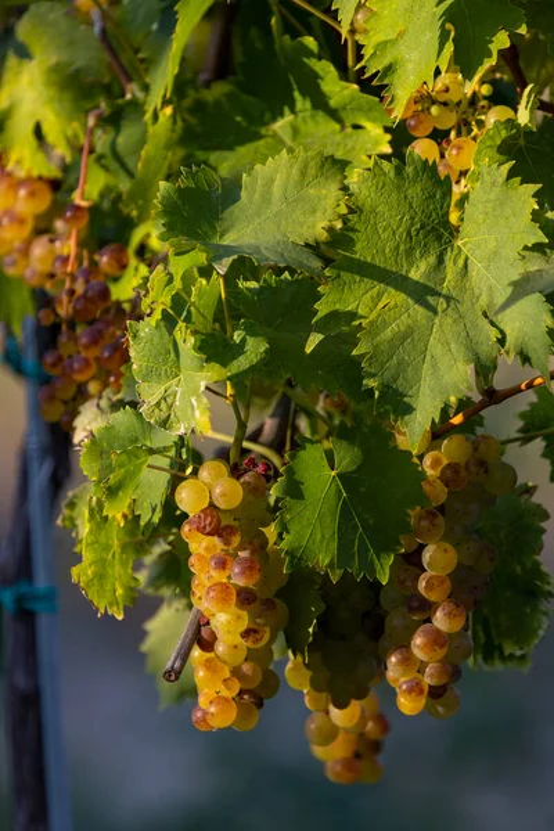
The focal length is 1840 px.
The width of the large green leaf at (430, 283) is 14.1 centimeters.
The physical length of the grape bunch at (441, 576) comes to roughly 16.6 centimeters.
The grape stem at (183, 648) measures 0.8 centimeters across.
